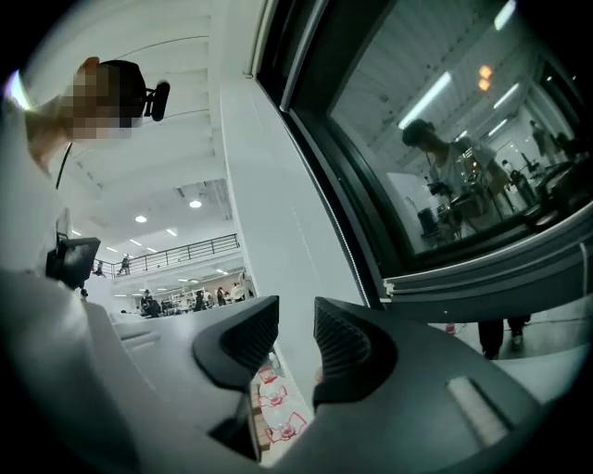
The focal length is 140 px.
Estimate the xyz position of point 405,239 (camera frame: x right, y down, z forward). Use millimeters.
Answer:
(236, 16, 258)

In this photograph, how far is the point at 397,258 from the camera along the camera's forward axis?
27.4cm

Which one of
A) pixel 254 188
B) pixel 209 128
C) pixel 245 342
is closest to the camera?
pixel 245 342

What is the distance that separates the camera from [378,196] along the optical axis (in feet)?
0.98

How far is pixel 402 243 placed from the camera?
0.26 meters

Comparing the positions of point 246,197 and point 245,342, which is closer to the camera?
point 245,342

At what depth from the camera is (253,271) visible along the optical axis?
0.27 metres

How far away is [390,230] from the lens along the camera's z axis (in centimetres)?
28.3

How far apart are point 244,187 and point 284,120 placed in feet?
1.20

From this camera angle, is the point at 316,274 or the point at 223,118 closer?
the point at 316,274

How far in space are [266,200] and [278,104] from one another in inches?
21.44

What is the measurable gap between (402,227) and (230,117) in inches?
26.08

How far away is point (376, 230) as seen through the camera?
0.31m

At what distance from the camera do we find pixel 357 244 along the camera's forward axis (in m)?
0.35

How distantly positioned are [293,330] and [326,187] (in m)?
0.37

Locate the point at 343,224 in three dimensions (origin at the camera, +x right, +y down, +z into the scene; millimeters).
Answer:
(125, -20, 362)

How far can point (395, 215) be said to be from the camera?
27.2cm
